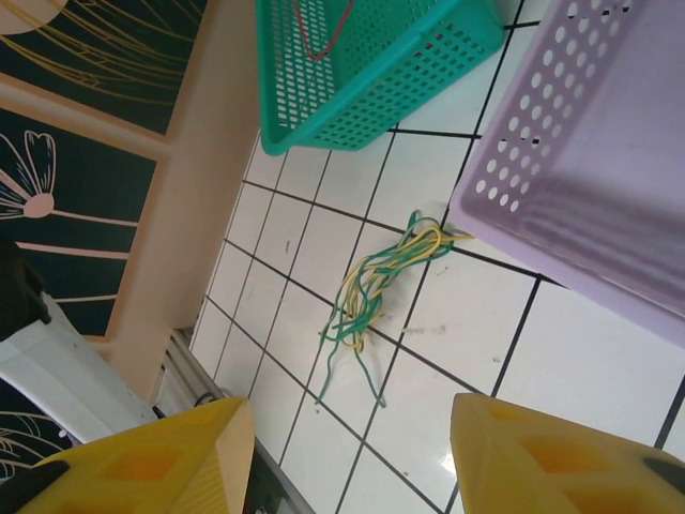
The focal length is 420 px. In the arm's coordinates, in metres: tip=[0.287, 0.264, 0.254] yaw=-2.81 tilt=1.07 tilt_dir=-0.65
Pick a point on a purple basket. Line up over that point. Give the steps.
Purple basket: pixel (572, 186)
Going straight down, the gripper lands at: (641, 412)
Offset right in the image ≈ -0.007 m
Offset up in the image ≈ 0.152 m
Image right, in the arm's axes = (cos(yaw), sin(yaw)) = (cos(-2.81), sin(-2.81)) = (-0.946, -0.326)
Image up, in the arm's axes = (-sin(yaw), cos(yaw)) = (0.326, -0.946)
Move = offset right * image right + offset up * image up = -0.007 * (-0.946, -0.326) + 0.152 * (0.326, -0.946) = (0.056, -0.142) m
Goal = tip + move = (0.287, 0.264) + (0.056, -0.142) = (0.343, 0.122) m
Length of the move = sqrt(0.056^2 + (-0.142)^2) = 0.153 m
Lined up to begin with (within 0.02 m)? 0.153 >= 0.02, so no
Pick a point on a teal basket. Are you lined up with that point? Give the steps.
Teal basket: pixel (400, 50)
Going straight down, the gripper lands at: (641, 412)
Offset right in the image ≈ -0.070 m
Offset up in the image ≈ 0.252 m
Image right, in the arm's axes = (cos(yaw), sin(yaw)) = (cos(-2.81), sin(-2.81)) = (-0.946, -0.326)
Image up, in the arm's axes = (-sin(yaw), cos(yaw)) = (0.326, -0.946)
Move = offset right * image right + offset up * image up = -0.070 * (-0.946, -0.326) + 0.252 * (0.326, -0.946) = (0.148, -0.216) m
Goal = tip + move = (0.287, 0.264) + (0.148, -0.216) = (0.435, 0.048) m
Length of the move = sqrt(0.148^2 + (-0.216)^2) = 0.262 m
Lined up (within 0.02 m)? 0.262 >= 0.02, so no
